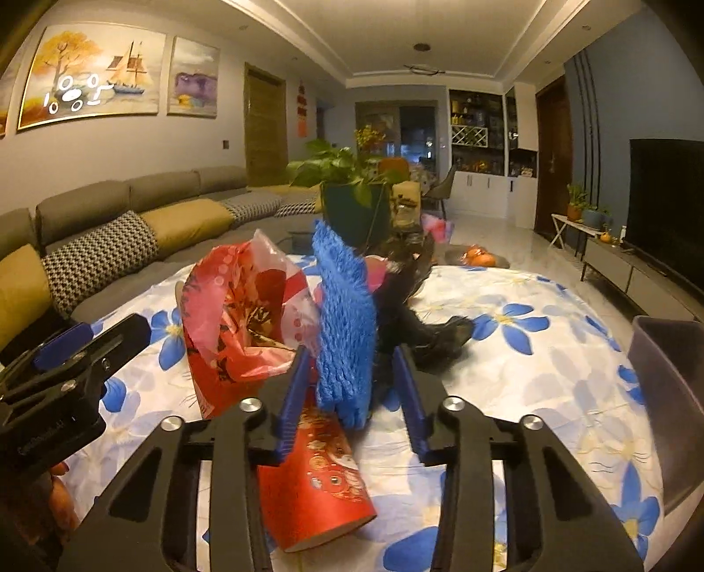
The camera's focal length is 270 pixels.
more distant of point (x=191, y=329) / point (x=218, y=99): Point (x=218, y=99).
more distant of point (x=529, y=124) / point (x=391, y=96): Point (x=391, y=96).
more distant of point (x=327, y=161) / point (x=236, y=192): Point (x=236, y=192).
point (x=541, y=125) camera range: 9.3 feet.
Euclidean distance point (x=541, y=125) to point (x=391, y=96): 8.8 feet.
dist point (x=218, y=99) to point (x=236, y=192): 3.3 feet.
point (x=529, y=124) ↔ point (x=327, y=161) distance: 14.4 feet.
